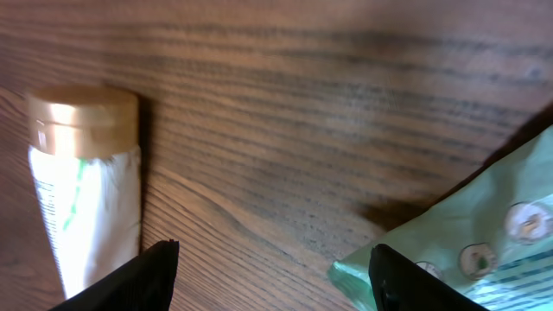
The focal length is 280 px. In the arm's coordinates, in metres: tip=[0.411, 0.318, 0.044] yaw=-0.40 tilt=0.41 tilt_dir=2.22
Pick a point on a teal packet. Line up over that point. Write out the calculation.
Teal packet: at (477, 241)
Spot straight below the gripper: (308, 204)
Error right in the image ≈ 0.065 m
Error up in the image ≈ 0.005 m (as if seen from straight overhead; perspective puts the point's pixel below the landing spot)
Image right, in the arm's axes = (cos(yaw), sin(yaw)) = (cos(-0.40), sin(-0.40)) = (0.921, -0.389)
Image up, in the arm's axes = (-sin(yaw), cos(yaw)) = (0.389, 0.921)
Move = error right × image right + error up × image up = 0.065 × (0.921, -0.389) + 0.005 × (0.389, 0.921) = (0.062, -0.021) m
New position = tip + move = (0.411, 0.318) + (0.062, -0.021) = (0.473, 0.297) m
Distance to move = √(0.062² + (-0.021)²) = 0.065 m
Lined up before the move (within 0.02 m)? 0.065 ≥ 0.02, so no
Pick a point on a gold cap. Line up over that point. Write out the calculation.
Gold cap: at (83, 116)
Spot straight below the gripper: (308, 204)
Error right in the image ≈ -0.098 m
Error up in the image ≈ 0.043 m
Image right, in the arm's axes = (cos(yaw), sin(yaw)) = (cos(-0.40), sin(-0.40)) = (0.921, -0.389)
Image up, in the arm's axes = (-sin(yaw), cos(yaw)) = (0.389, 0.921)
Move = error right × image right + error up × image up = -0.098 × (0.921, -0.389) + 0.043 × (0.389, 0.921) = (-0.074, 0.078) m
New position = tip + move = (0.411, 0.318) + (-0.074, 0.078) = (0.337, 0.396) m
Distance to move = √((-0.074)² + 0.078²) = 0.108 m
Lined up before the move (within 0.02 m)? 0.108 ≥ 0.02, so no
